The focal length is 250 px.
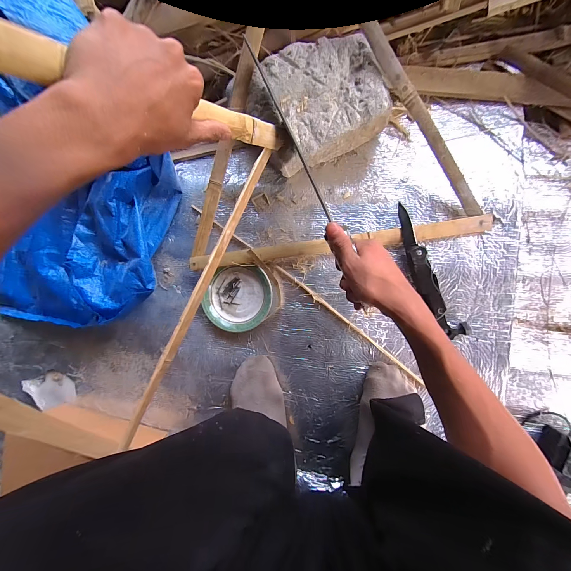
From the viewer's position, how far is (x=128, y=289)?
0.419 metres

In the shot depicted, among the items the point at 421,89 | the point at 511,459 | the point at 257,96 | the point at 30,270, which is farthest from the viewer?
the point at 30,270

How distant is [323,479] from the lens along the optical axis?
466mm

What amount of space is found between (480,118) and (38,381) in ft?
3.210

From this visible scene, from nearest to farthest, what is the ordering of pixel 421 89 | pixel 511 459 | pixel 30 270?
1. pixel 511 459
2. pixel 421 89
3. pixel 30 270

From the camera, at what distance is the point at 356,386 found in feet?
1.433

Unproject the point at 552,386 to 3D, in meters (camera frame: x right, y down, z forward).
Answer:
(0.403, 0.152, 0.385)

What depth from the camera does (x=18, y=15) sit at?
302 millimetres

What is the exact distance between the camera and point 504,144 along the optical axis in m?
0.402

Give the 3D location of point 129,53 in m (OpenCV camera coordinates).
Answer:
(-0.115, -0.172, 0.189)

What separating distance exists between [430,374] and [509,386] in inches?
8.76

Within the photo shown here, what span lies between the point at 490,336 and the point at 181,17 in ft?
2.240

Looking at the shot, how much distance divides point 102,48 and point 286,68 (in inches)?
10.80

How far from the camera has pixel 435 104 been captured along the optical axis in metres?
0.427

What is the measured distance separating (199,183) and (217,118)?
0.690 feet

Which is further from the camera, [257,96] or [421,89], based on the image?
[421,89]

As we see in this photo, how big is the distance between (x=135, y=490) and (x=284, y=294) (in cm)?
33.0

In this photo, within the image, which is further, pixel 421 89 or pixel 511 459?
pixel 421 89

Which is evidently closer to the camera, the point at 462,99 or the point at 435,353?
the point at 435,353

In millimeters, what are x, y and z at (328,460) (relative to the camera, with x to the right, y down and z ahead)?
(77, 315, 459)

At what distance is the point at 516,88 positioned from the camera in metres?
0.395

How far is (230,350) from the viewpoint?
483mm

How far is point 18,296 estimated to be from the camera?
1.713 ft
